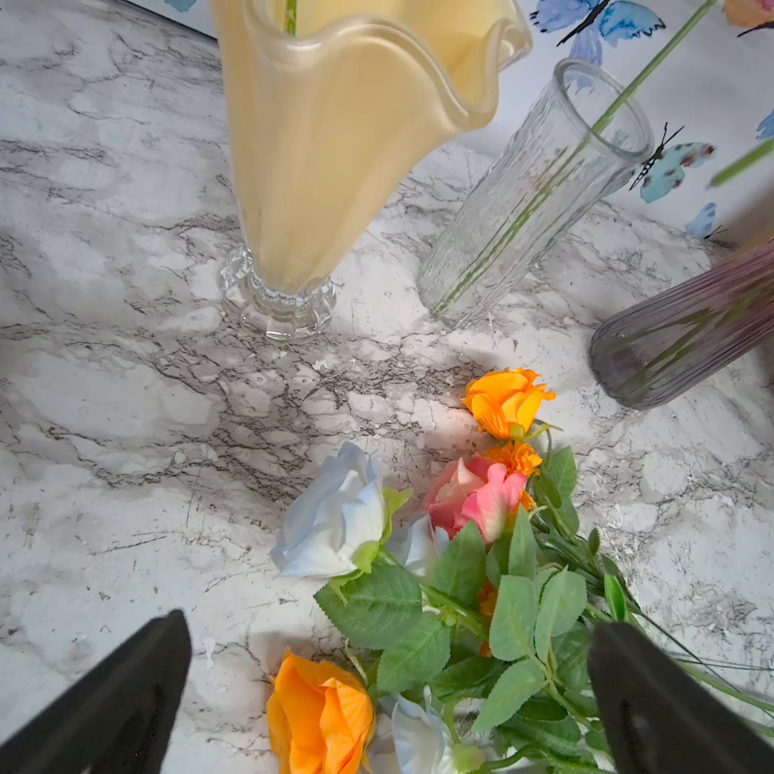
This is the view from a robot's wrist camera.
A gripper closing on the pale blue-white rose located at x=337, y=517 needs an opening of about 4.0 centimeters.
Measured from the camera, the pale blue-white rose located at x=337, y=517 is 20.6 centimeters away.
Measured from the camera, the farther of the purple vase and the orange rose located at x=319, y=707 is the purple vase.
The depth at the pink rose located at x=474, y=493 is 27.8 centimeters.
